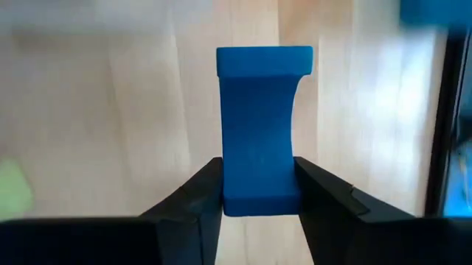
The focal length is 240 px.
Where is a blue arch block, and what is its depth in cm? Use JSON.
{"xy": [261, 71], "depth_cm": 7.4}
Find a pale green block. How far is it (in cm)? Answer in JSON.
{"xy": [15, 191], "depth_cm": 15.2}
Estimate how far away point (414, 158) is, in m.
0.357
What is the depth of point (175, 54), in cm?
17.8
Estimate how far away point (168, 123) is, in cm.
18.6
